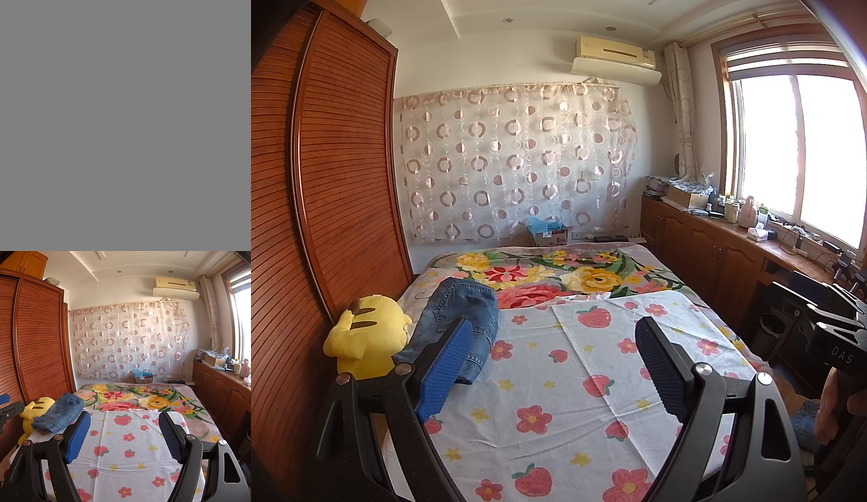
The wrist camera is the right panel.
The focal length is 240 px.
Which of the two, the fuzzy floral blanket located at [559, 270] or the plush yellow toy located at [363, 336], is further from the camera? The fuzzy floral blanket is deeper.
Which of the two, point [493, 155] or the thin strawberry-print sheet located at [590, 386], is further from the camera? Point [493, 155] is deeper.
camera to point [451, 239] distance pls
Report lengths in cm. Somewhere near 214.0 centimeters.
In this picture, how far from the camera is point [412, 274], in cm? I'd estimate 129.7 centimeters.
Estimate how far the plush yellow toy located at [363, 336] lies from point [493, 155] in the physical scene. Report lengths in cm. The distance is about 182.6 centimeters.
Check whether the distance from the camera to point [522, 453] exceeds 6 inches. yes
